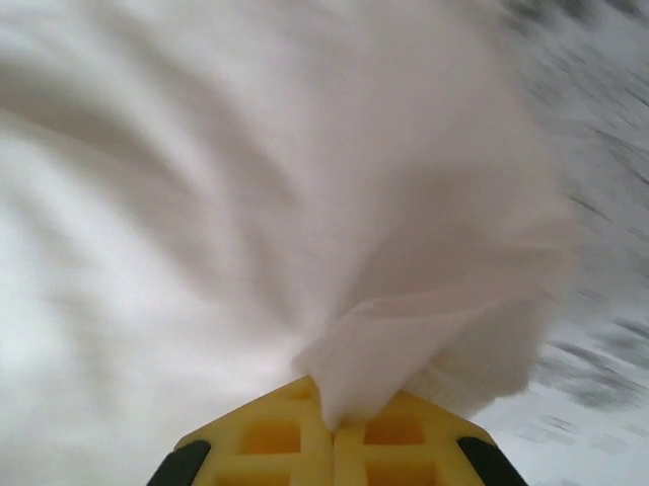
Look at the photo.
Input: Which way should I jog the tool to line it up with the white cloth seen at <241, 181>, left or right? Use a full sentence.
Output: Relative to the gripper, the white cloth seen at <241, 181> is on the left.
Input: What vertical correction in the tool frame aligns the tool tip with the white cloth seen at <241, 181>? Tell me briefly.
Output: The gripper should go 1 in up.
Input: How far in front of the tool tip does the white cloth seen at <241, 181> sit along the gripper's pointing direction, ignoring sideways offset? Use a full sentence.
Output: The remaining forward travel before the fingers are even with the white cloth seen at <241, 181> is 3 in.
